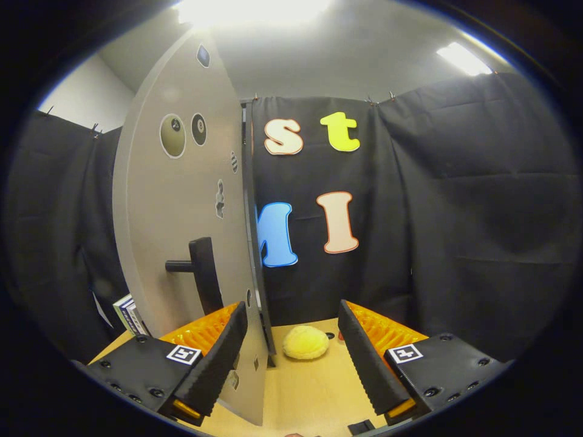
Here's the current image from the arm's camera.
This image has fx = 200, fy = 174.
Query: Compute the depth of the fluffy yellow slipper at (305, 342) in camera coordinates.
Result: The depth is 0.517 m.
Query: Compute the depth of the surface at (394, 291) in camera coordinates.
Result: The depth is 0.770 m.
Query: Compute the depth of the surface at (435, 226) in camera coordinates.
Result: The depth is 0.664 m.
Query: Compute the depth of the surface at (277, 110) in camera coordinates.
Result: The depth is 0.808 m.
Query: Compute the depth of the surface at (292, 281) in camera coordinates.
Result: The depth is 0.781 m.
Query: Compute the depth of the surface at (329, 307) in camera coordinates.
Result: The depth is 0.794 m.
